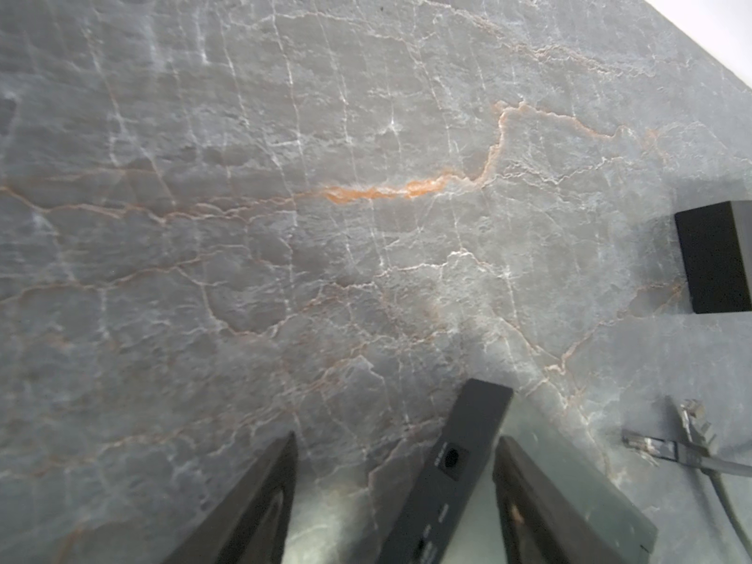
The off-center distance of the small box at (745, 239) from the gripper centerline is 225 mm to the right.
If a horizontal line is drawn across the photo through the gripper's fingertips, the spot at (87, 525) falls below it.
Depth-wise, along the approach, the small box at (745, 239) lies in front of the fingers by 123 mm.
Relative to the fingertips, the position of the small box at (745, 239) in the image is higher.
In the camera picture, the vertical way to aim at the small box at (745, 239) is up.
